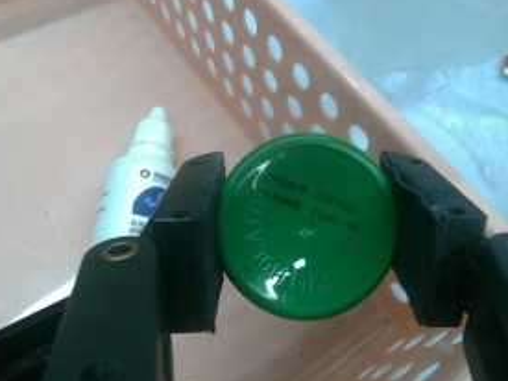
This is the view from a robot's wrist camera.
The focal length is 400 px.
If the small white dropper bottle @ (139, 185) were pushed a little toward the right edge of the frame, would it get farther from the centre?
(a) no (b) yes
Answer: a
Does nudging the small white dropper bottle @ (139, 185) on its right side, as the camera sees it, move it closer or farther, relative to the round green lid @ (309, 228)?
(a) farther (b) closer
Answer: a
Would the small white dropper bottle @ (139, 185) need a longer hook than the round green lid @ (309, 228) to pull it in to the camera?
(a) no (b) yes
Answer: b
